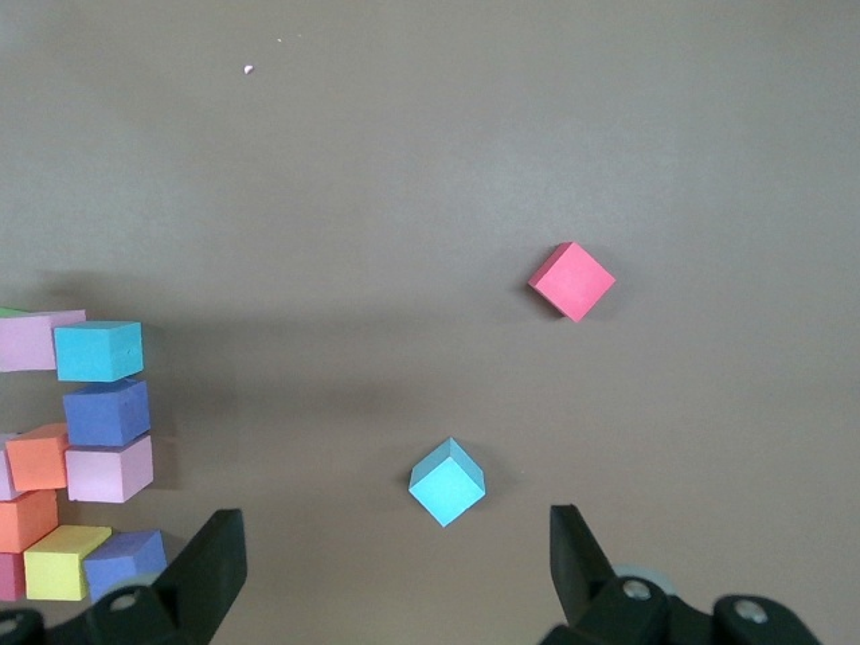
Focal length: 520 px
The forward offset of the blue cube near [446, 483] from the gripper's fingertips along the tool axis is 0.38 metres.
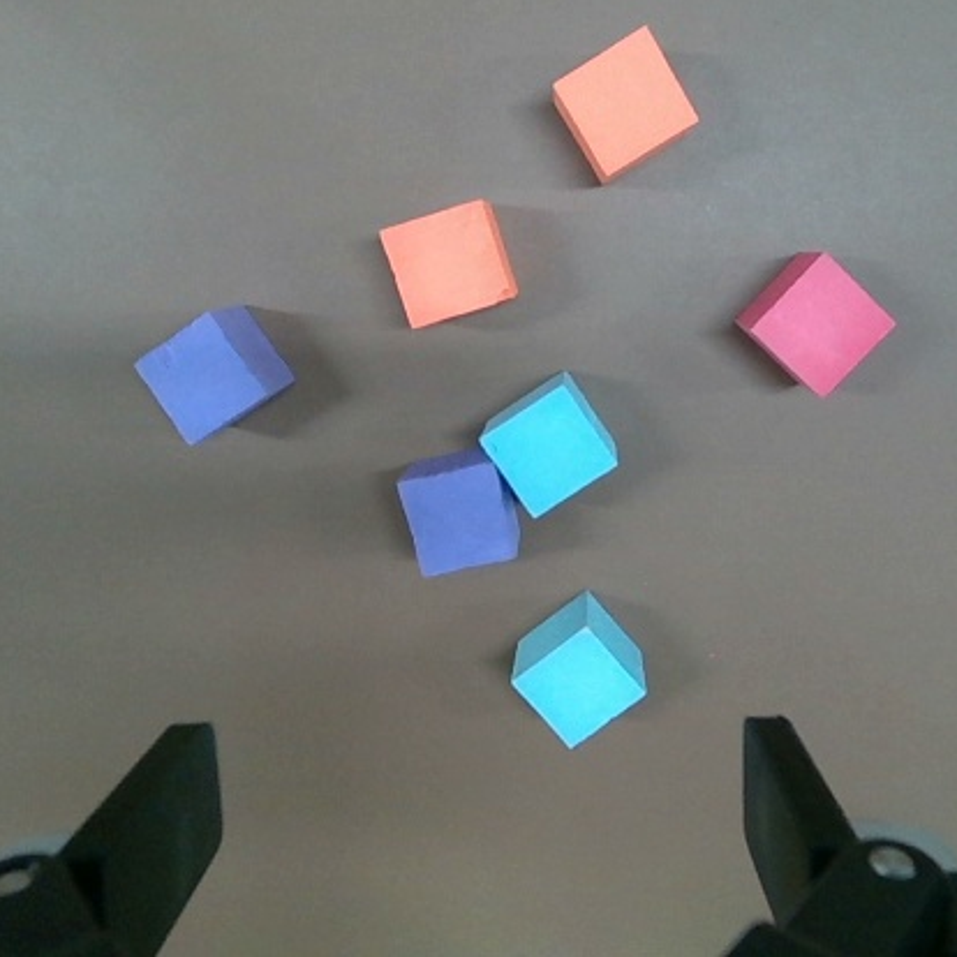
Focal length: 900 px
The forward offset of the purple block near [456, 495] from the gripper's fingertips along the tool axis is 0.37 metres.
